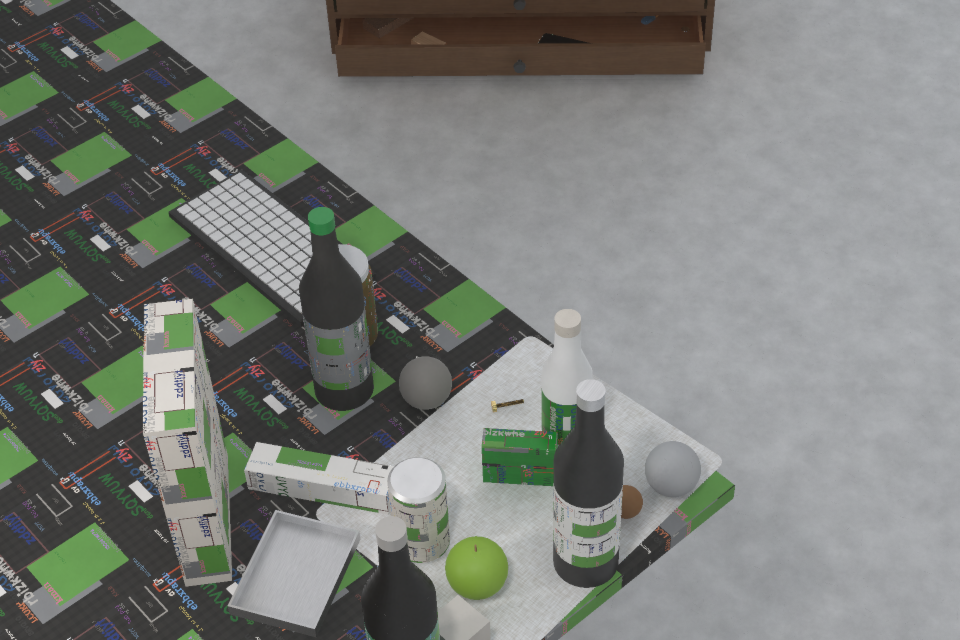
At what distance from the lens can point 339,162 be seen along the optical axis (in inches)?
140.75

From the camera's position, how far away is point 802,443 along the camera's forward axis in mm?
3001

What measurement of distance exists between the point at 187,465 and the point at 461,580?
1.093 feet

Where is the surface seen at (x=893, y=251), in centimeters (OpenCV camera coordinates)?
(83.7, -13.9, 333.6)

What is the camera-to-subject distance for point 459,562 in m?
1.845

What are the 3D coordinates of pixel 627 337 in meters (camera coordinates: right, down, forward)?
(0.286, 0.034, 3.195)

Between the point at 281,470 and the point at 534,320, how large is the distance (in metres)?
1.321

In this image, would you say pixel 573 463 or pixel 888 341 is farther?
pixel 888 341

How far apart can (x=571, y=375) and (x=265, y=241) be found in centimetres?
57.7

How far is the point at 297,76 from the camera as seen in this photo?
378.6cm

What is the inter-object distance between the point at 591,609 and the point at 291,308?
59.4 cm

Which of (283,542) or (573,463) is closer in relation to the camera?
(573,463)

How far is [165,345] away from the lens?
5.866ft

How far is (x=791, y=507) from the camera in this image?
2.903 m

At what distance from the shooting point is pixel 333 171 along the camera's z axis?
139.97 inches

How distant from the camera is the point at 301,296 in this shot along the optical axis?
6.440 feet
